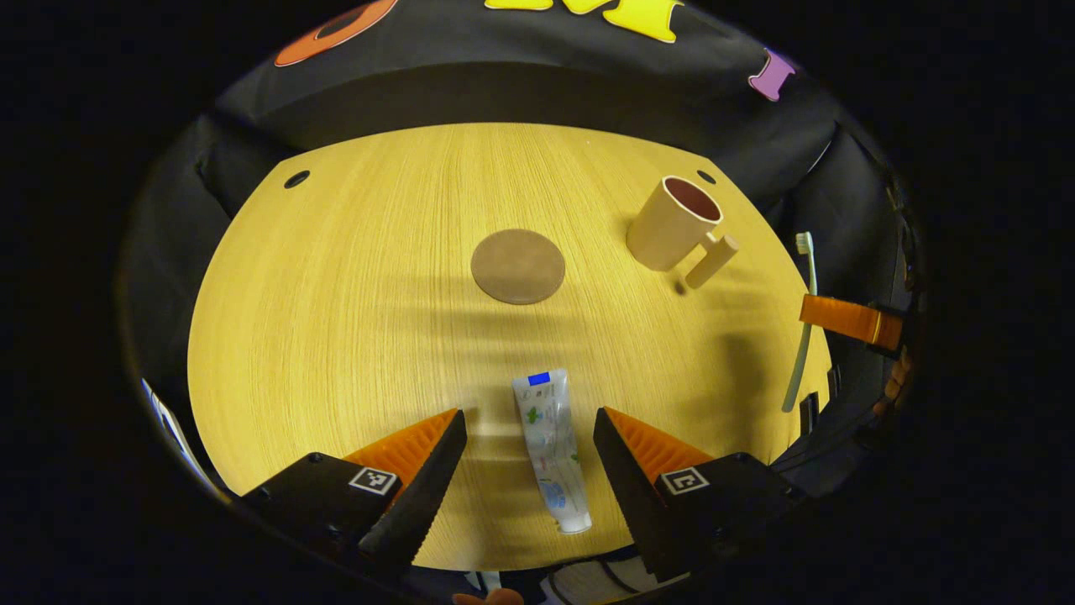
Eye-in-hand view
the coaster at column 518, row 266 range from camera	243 mm.
d(the coaster at column 518, row 266, the toothpaste at column 550, row 449)	179 mm.
true width of the coaster at column 518, row 266	89 mm.
